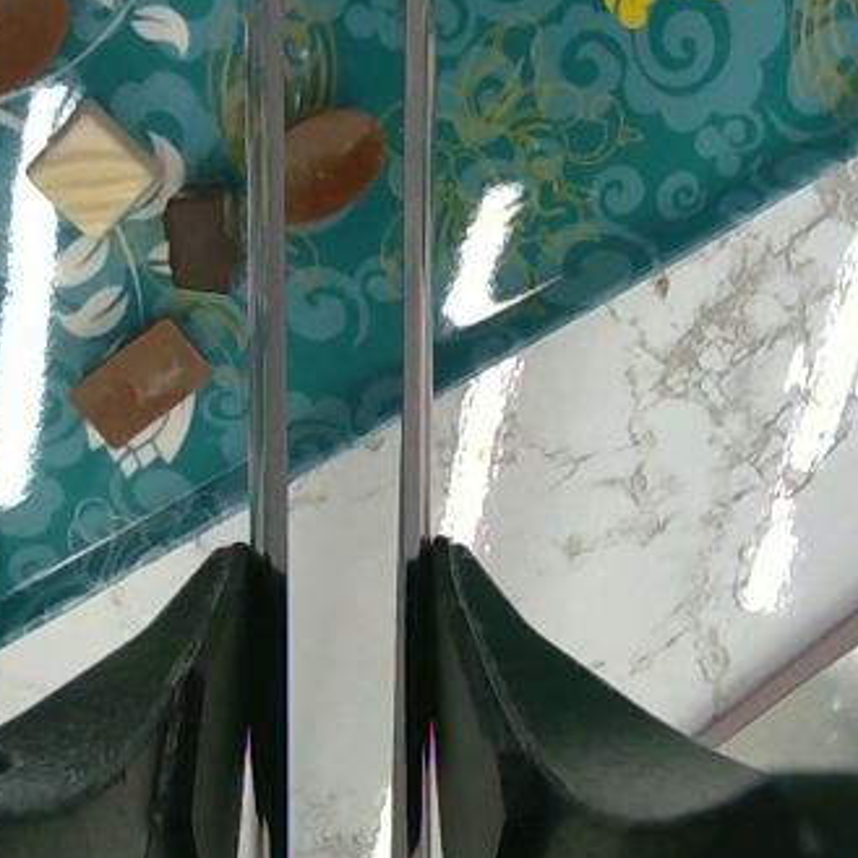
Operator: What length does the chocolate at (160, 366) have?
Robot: 3 cm
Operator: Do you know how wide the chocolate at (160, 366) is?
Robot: 2 cm
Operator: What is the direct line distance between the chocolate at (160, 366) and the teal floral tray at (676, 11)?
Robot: 17 cm
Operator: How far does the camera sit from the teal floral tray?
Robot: 28 cm
